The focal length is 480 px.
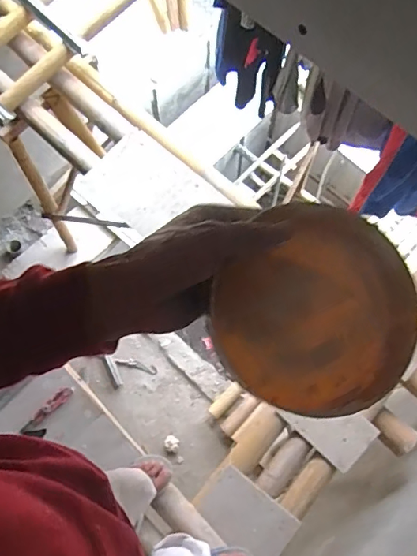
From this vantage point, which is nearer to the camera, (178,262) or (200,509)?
(178,262)

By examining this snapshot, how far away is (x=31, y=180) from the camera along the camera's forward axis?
2.379m

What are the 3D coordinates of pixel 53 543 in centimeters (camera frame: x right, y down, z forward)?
(-12.3, 21.0, 38.0)

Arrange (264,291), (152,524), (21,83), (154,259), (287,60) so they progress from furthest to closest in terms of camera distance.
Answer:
(21,83) > (287,60) > (152,524) > (264,291) > (154,259)

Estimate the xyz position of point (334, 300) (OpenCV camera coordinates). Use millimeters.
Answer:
(95, 17, 366)

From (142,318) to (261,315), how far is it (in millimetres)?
92

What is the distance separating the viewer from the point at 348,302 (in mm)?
365

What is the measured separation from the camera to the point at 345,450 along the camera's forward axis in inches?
54.18

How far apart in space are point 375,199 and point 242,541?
138.0cm

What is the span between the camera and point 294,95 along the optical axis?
5.882 ft

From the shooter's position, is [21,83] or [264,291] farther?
[21,83]

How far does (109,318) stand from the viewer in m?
0.324

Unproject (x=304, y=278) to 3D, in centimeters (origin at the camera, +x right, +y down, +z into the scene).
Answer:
(7.1, 0.0, 36.1)

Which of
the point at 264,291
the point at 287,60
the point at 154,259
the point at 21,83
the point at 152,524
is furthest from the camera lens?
the point at 21,83

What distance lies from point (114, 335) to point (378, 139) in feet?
6.183

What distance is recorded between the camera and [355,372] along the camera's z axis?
0.355 metres

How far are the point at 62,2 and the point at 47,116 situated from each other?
0.482 meters

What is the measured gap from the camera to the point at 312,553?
5.755 ft

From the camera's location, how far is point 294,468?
1397mm

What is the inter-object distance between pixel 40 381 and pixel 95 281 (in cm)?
115.2

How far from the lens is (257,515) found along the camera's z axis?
134.7 centimetres

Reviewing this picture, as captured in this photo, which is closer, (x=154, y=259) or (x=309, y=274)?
(x=154, y=259)

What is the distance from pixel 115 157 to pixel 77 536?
1.478m
